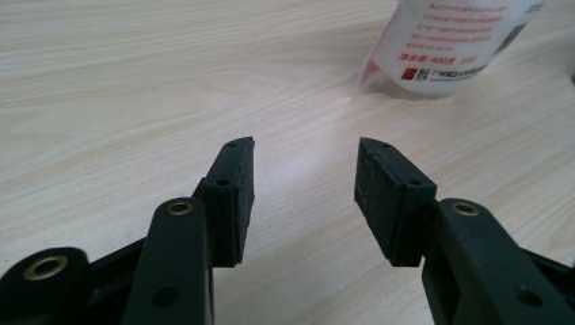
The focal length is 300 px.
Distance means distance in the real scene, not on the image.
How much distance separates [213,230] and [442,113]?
195mm

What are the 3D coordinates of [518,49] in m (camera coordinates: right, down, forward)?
(0.225, -0.111, 0.284)

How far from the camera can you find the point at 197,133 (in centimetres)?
16.8

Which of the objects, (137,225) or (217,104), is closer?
(137,225)

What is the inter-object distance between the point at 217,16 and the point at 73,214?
17.7 cm

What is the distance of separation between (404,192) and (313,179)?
8.7 cm

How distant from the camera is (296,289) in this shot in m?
0.131

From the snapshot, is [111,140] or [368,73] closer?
[111,140]

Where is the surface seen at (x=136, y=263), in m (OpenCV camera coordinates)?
(-0.035, 0.023, 0.068)

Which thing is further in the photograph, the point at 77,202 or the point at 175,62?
the point at 175,62

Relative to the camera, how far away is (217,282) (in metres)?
0.127

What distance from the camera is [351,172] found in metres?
0.170

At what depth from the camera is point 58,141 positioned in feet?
0.497

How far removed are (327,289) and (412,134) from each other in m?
0.118

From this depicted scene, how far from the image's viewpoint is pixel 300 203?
0.154m

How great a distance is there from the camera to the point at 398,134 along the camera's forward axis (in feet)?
0.634

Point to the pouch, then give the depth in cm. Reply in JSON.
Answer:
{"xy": [454, 41], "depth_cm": 17.0}

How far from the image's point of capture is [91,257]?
124 mm
